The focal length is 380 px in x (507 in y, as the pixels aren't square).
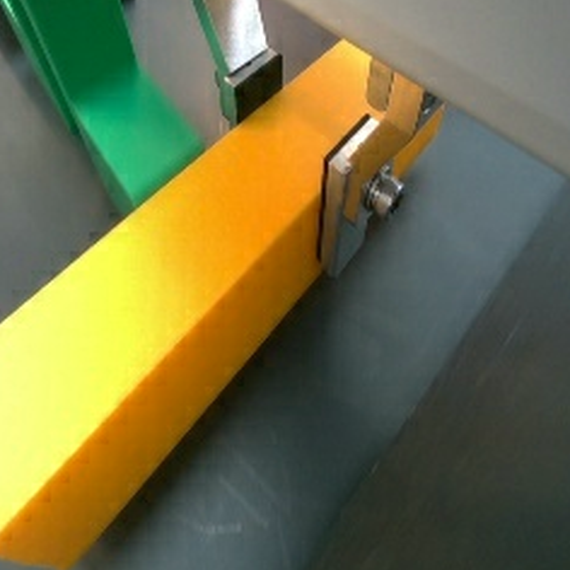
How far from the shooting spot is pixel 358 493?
0.123 meters

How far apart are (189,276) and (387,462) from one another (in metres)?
0.079

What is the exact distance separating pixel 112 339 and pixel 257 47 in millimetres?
91

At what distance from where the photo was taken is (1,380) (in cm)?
8.8

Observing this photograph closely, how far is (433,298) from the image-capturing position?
16.7cm

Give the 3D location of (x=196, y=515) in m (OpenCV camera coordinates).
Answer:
(-0.030, 0.059, 0.127)

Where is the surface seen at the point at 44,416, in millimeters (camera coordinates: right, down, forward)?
(-55, 23, 84)

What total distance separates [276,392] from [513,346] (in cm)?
8.5

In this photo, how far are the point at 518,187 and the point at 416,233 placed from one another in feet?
0.208

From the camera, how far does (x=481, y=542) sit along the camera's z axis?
91 millimetres

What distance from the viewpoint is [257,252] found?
10.6 cm

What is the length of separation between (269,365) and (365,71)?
0.308 ft

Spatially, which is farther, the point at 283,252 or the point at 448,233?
the point at 448,233

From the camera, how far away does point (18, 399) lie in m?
0.086

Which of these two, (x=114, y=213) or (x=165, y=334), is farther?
(x=114, y=213)

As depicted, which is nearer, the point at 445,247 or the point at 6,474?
the point at 6,474

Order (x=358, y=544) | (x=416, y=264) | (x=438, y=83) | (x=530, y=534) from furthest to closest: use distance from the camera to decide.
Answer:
(x=416, y=264) → (x=358, y=544) → (x=530, y=534) → (x=438, y=83)

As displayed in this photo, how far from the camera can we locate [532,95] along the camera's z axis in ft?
0.176

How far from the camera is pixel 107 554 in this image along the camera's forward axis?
0.121m

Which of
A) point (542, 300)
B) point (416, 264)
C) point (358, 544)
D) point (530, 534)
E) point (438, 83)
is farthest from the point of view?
point (416, 264)

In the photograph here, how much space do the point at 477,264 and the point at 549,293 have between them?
0.039 m

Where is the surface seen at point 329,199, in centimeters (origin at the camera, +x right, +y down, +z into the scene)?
(1.3, -1.9, 11.4)

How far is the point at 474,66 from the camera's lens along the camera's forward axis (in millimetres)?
57
